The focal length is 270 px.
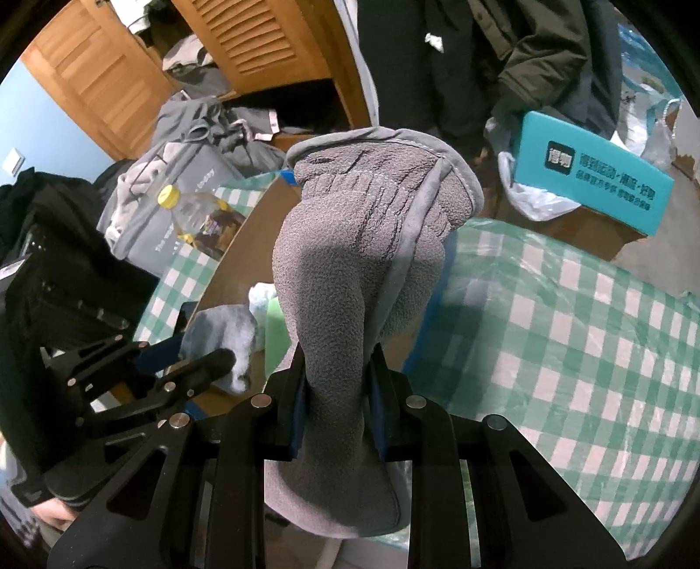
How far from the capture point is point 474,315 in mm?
271

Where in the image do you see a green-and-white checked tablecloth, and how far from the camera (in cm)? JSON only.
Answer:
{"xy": [569, 328], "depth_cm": 23.1}

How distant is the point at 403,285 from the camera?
0.101m

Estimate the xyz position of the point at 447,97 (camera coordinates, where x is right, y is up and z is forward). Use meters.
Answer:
(0.204, 0.348, 0.389)

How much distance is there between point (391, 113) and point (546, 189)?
329 mm

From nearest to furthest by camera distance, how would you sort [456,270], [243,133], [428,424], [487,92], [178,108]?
[428,424]
[456,270]
[487,92]
[178,108]
[243,133]

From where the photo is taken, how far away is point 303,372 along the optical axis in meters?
0.094

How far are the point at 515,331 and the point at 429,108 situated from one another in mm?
432

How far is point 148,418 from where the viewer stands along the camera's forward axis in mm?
97

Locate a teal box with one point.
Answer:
(590, 171)

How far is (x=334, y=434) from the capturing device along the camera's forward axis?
0.091m

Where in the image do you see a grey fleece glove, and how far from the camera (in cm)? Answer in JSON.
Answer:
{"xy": [350, 271], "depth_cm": 9.1}

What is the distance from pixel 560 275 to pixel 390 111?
0.424 metres

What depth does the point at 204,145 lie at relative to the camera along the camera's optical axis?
0.519 meters

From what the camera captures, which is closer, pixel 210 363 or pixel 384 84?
pixel 210 363

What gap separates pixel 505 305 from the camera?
263mm

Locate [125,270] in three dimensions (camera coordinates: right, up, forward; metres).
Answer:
(-0.602, 0.035, 0.587)

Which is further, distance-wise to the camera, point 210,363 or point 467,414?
point 467,414

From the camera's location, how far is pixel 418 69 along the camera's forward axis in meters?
0.361

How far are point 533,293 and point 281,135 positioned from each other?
0.922m
